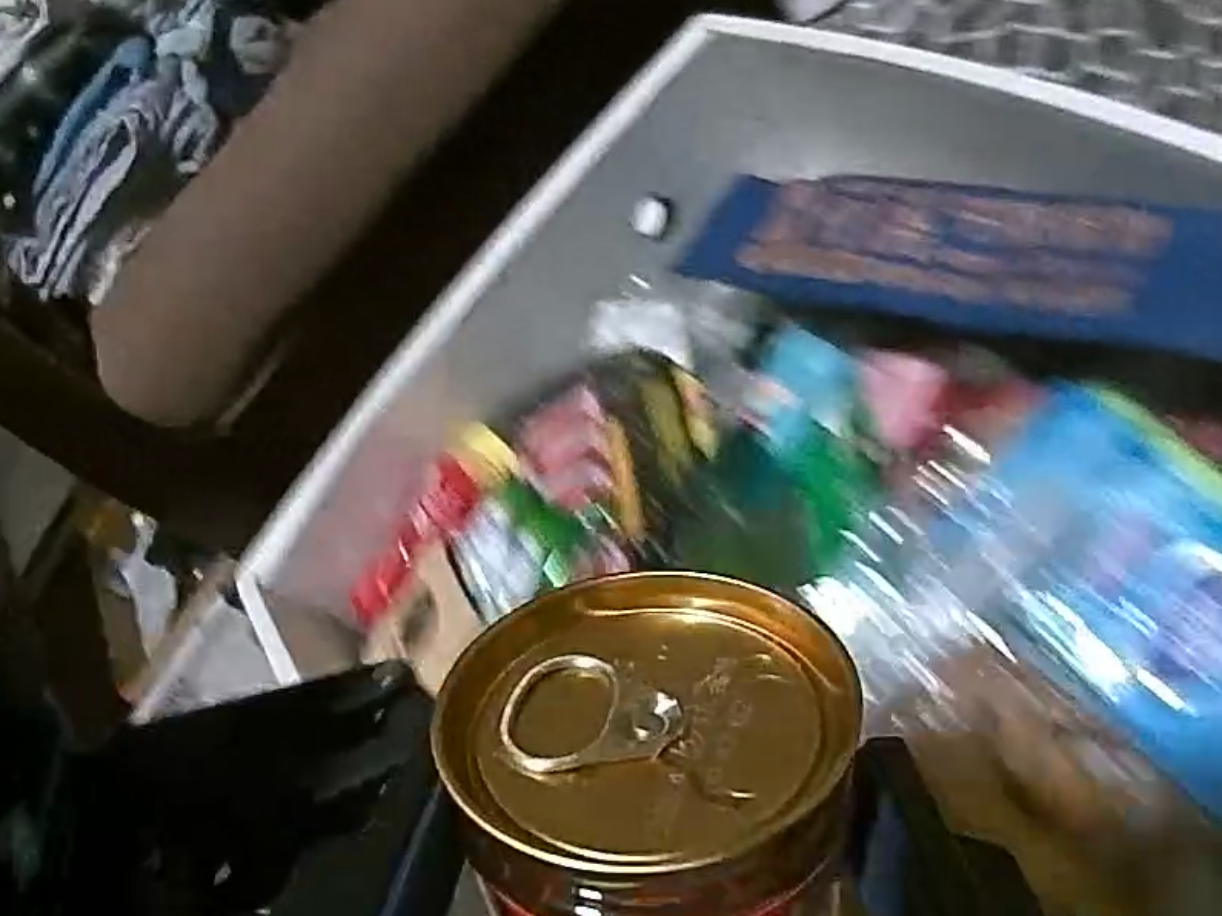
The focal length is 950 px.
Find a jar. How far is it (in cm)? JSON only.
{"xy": [660, 804], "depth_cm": 9.9}
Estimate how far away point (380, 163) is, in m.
0.814
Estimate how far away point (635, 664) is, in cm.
11.2
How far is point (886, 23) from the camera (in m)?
0.456
